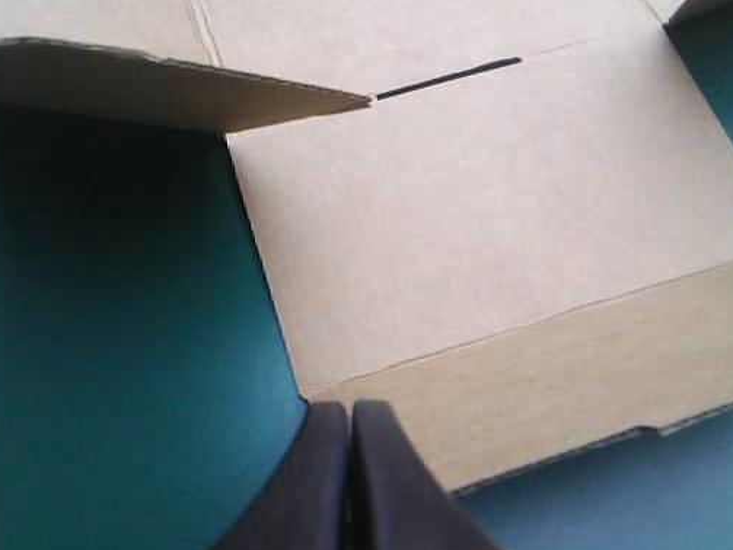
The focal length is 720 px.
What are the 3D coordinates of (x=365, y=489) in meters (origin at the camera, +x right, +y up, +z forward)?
(0.000, -0.027, 0.091)

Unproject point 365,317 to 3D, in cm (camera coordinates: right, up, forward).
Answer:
(-0.1, -1.4, 24.2)

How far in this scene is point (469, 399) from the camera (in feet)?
0.667

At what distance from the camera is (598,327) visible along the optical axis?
0.232 meters

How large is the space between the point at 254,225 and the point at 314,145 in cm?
3.9

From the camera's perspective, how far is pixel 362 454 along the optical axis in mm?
97

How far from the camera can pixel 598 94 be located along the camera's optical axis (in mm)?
278

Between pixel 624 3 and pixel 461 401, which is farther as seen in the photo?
pixel 624 3

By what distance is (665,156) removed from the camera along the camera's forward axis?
0.877 ft

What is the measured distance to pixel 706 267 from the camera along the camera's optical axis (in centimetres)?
25.1

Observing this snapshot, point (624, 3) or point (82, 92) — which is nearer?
point (82, 92)

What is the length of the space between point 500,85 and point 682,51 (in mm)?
74

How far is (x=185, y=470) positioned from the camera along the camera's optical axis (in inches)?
8.74

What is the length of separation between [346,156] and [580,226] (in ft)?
0.287

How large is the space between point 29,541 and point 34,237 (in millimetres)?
101

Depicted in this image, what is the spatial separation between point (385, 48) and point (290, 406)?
147 mm

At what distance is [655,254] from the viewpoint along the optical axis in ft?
0.826

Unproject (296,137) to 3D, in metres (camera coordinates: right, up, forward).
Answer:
(-0.026, 0.052, 0.269)

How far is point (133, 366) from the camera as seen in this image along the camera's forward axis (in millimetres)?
234
